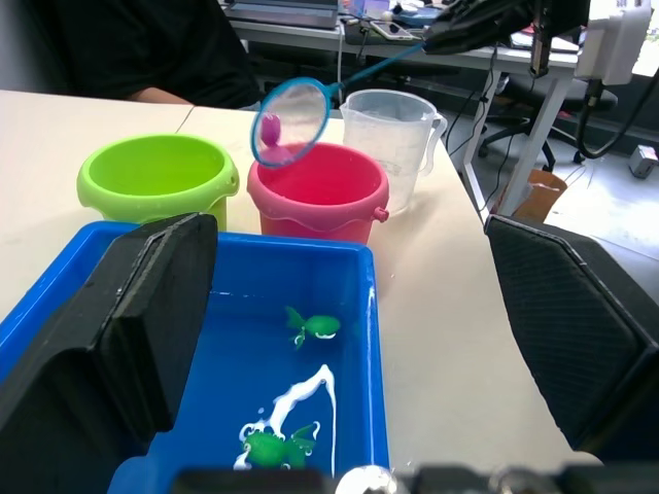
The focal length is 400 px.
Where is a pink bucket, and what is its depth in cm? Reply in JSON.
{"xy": [327, 196], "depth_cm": 37.8}
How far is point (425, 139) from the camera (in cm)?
41.0
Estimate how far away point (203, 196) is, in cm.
28.5
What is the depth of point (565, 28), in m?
0.30
